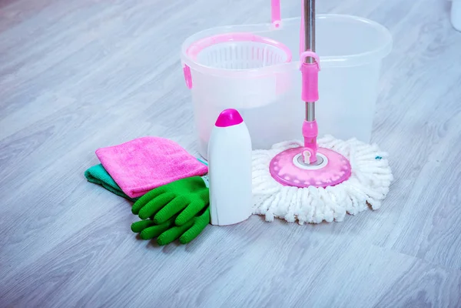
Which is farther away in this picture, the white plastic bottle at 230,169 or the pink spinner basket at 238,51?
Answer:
the pink spinner basket
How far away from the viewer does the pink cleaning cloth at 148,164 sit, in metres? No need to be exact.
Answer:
about 1.86 m
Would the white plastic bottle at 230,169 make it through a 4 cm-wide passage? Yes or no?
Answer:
no
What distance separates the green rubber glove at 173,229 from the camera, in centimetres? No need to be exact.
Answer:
about 166 cm
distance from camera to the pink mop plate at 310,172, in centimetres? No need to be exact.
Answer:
about 179 cm
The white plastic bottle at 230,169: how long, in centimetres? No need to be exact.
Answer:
about 21 cm
